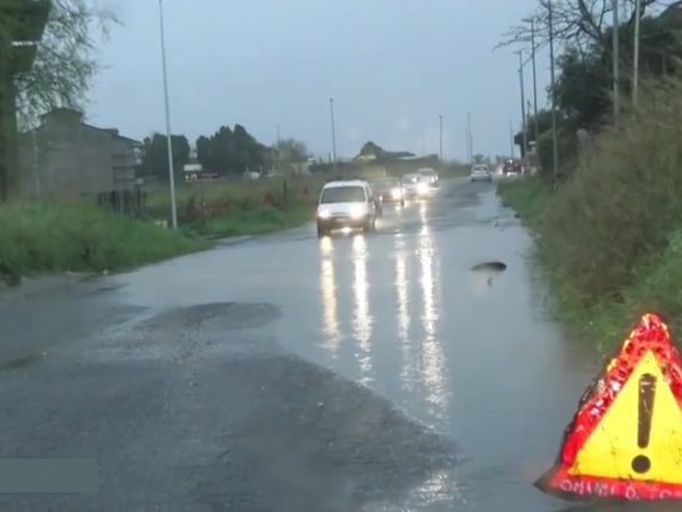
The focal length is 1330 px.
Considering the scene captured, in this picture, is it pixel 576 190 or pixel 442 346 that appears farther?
pixel 576 190

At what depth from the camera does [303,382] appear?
36.2 ft

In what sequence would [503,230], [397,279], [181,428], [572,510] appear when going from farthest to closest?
[503,230] → [397,279] → [181,428] → [572,510]

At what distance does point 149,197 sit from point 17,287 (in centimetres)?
3380

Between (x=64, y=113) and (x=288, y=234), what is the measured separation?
1009 cm

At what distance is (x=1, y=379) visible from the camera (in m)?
11.9

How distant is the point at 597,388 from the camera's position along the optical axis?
24.3ft

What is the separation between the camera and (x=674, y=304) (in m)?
9.94

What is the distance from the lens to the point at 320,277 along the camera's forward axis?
21634 mm

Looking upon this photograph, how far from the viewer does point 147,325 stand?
15877 mm

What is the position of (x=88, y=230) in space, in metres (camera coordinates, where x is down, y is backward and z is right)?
(-0.54, -28.28, -5.37)

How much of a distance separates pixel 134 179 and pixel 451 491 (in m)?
40.0

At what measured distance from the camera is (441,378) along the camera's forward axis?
36.1 feet

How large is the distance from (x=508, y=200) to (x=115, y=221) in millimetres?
28706

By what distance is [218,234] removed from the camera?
142 ft

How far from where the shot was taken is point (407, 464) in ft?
26.0

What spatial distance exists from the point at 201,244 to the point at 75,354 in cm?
2286

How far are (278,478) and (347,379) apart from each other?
348 cm

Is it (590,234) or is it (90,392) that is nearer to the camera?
(90,392)

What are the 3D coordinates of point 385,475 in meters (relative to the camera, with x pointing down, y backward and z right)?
(1.27, -7.65, 0.26)

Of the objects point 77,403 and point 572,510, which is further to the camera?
point 77,403

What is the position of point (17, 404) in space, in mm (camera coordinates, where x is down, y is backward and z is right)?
(1172, -10498, -2553)

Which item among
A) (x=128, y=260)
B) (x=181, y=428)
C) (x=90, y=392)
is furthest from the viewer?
(x=128, y=260)
